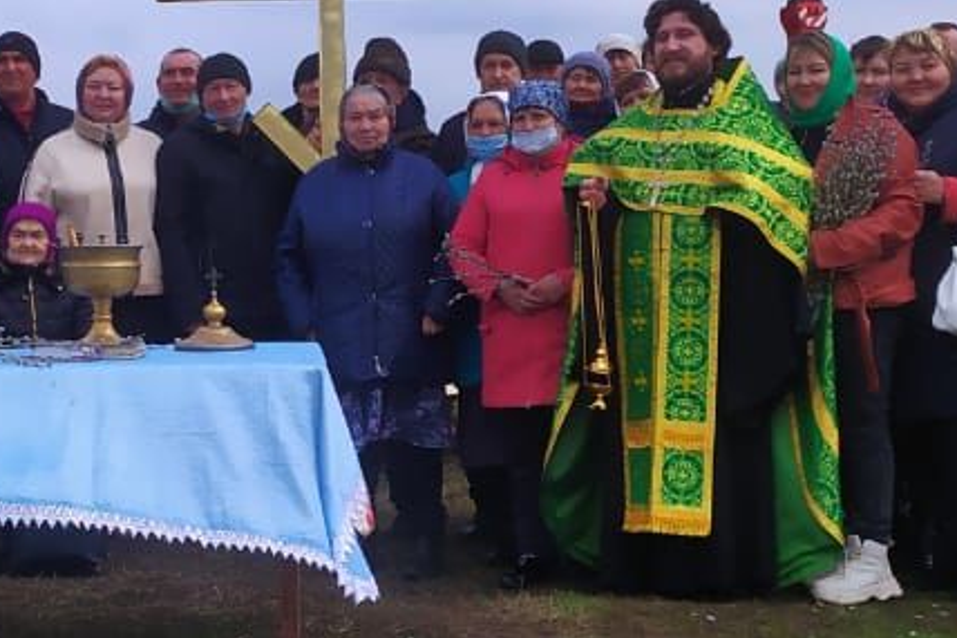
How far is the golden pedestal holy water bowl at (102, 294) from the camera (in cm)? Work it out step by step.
Endpoints: (101, 245), (101, 351)
True size ≈ 30.5 cm
Apparent size = 351 - 245 = 106 px
Focal length ≈ 2000 px
Distance from the camera = focal length · true size / apparent size = 2000 · 30.5 / 106 = 575.5 cm
